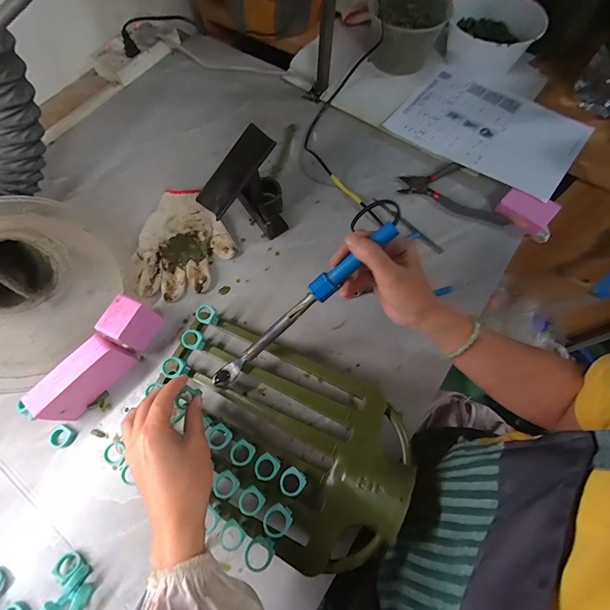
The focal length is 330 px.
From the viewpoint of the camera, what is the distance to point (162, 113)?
26.44 inches

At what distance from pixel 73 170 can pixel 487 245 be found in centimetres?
74.1

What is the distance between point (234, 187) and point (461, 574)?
509 mm

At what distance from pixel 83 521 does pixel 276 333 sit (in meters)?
0.320

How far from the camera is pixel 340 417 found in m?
0.388

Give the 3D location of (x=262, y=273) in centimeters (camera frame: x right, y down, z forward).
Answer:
(-6.6, -4.9, 50.9)

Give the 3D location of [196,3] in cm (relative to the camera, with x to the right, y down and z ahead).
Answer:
(-26.0, -72.3, 79.2)

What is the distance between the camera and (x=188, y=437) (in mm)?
318

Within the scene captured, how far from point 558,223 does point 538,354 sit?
16.53 inches

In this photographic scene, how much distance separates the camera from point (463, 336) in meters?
0.363

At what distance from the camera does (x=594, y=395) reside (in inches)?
12.71

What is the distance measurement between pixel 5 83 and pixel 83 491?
509mm

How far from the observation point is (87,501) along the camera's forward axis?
15.72 inches

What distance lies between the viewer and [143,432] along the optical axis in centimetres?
29.9

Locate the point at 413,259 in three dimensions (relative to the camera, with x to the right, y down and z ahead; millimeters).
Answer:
(112, -47, 344)

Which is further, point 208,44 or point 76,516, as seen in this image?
point 208,44

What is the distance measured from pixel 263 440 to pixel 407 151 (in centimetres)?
54.0

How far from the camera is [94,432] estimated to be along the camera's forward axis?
42.5 cm

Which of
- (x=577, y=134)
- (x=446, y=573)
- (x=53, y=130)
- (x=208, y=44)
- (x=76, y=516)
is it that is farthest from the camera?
(x=208, y=44)

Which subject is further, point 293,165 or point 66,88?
point 66,88

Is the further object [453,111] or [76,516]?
[453,111]

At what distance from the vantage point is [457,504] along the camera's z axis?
31.5 centimetres

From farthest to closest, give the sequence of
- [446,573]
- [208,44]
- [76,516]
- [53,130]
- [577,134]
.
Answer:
1. [208,44]
2. [53,130]
3. [577,134]
4. [76,516]
5. [446,573]
